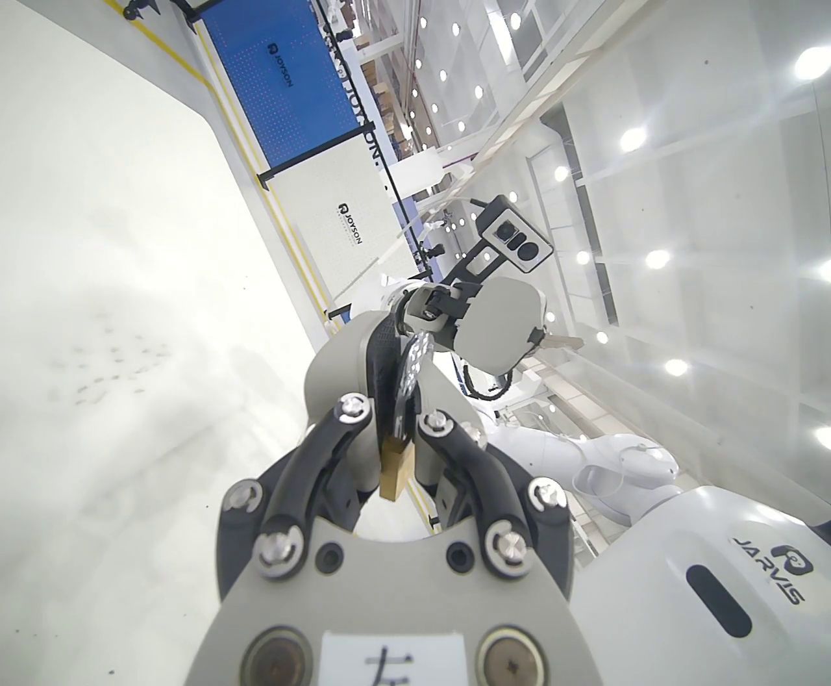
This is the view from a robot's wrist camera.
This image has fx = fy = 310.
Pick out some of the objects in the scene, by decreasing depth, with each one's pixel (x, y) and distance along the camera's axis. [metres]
1. ceiling light: [676, 368], 4.400 m
2. ceiling light: [656, 259], 4.080 m
3. ceiling light: [632, 139], 3.754 m
4. blue partition panel: [274, 56], 2.423 m
5. black camera module: [528, 251], 0.275 m
6. black camera module: [506, 230], 0.264 m

